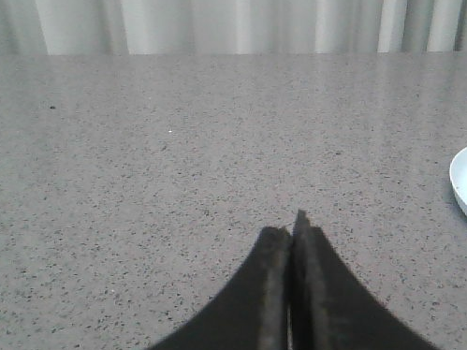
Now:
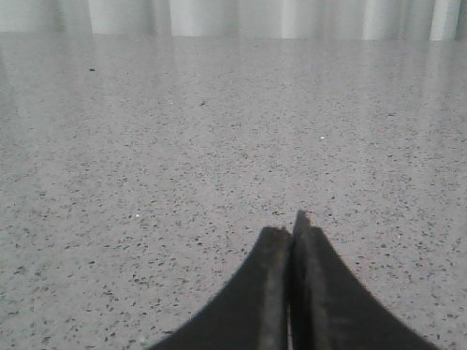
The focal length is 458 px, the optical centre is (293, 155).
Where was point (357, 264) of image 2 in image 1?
hidden
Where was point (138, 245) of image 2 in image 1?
[115, 323]
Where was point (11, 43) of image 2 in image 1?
out of view
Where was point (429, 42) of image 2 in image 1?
[376, 54]
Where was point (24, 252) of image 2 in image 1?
[16, 337]
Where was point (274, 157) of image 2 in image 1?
[232, 211]
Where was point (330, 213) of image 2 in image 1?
hidden
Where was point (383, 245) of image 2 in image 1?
hidden
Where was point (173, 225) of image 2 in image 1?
[144, 297]
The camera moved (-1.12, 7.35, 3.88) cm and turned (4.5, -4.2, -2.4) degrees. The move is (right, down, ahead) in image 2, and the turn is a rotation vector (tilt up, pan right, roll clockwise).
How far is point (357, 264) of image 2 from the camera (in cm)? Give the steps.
Match in image 1: hidden, so can't triangulate
Depth ≈ 23.4 cm
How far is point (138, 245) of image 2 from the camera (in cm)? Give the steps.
Match in image 1: (115, 323)
Lens distortion: small
Corrected for the turn = (115, 323) rotated by (-4.5, 4.2, 2.4) degrees = (140, 353)
Shift in y = 353 - 245 = 108 px
Pixels from centre = 353 - 155 = 198 px
Depth = (focal length × move down - pixels from centre × move ahead) / shift = (458 × 7.35 - 198 × 3.88) / 108 = (3366.3 - 768.24) / 108 = 2598.06 / 108 = 24.1 cm
